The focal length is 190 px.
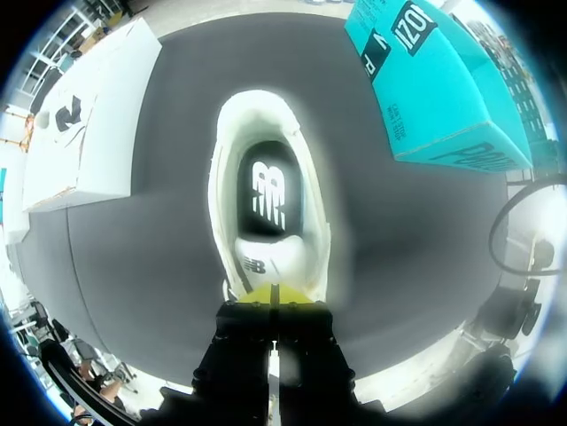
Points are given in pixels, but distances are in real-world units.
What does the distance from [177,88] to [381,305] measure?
0.43 metres

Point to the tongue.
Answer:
(270, 264)

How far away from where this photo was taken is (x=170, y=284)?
20.5 centimetres

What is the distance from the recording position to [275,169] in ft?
0.53

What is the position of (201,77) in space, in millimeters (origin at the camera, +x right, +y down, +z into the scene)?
(-108, -192, 197)

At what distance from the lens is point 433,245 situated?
21.6 cm

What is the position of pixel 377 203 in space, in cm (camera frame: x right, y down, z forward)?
(12.5, -1.3, 21.0)

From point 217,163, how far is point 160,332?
0.28 m

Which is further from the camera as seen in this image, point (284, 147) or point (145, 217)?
point (145, 217)

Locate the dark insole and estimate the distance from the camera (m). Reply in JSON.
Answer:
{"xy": [267, 188], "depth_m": 0.164}

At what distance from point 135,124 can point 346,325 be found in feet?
1.37

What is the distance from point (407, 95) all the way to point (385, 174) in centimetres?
10.8

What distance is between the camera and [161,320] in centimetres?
20.7

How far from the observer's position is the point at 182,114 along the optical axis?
0.20 metres

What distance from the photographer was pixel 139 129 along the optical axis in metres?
0.20

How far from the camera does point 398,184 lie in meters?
0.21

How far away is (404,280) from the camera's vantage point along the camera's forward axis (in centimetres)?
21.6

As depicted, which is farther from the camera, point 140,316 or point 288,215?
point 140,316
